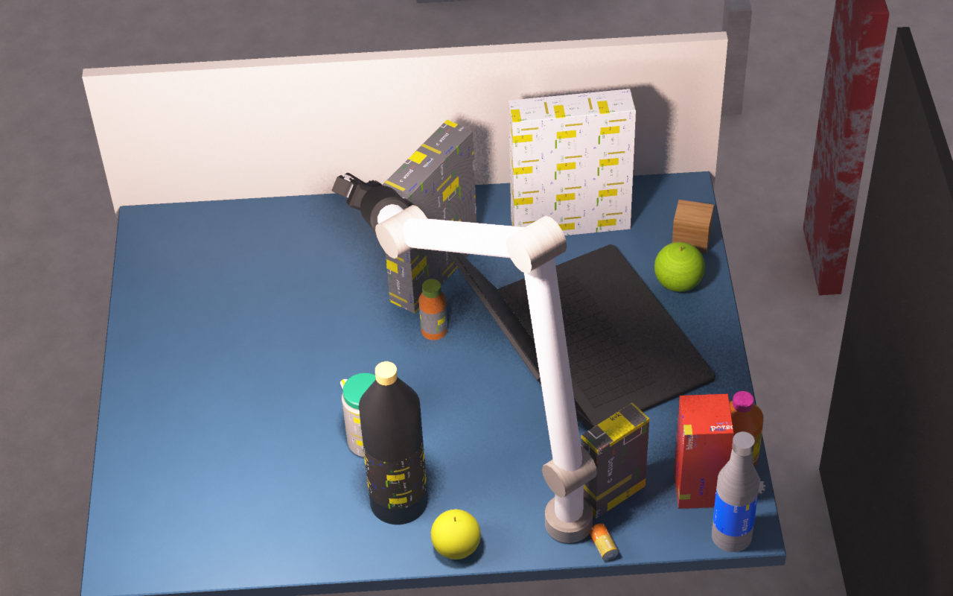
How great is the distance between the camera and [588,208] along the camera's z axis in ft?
10.438

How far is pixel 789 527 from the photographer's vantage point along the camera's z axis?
12.901 feet

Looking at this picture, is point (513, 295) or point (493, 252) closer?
point (493, 252)

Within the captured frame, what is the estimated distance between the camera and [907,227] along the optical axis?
314.0 centimetres

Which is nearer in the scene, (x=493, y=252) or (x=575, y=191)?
(x=493, y=252)

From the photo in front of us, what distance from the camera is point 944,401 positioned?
296.9cm

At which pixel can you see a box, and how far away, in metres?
[616, 458], 2.753 metres

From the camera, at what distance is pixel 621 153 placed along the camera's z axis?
3.096m

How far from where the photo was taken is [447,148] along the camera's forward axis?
2.990 metres

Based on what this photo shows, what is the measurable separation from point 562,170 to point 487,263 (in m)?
0.212

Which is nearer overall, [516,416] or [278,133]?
[516,416]

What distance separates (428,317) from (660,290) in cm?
39.8

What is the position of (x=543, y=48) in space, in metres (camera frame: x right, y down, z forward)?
(0.111, -0.410, 3.096)

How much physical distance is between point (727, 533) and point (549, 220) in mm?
602

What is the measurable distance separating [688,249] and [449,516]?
651 millimetres

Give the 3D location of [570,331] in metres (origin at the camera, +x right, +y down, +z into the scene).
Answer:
(0.153, 0.055, 3.062)

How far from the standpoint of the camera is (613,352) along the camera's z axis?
9.939ft

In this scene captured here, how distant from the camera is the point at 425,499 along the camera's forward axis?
9.301ft
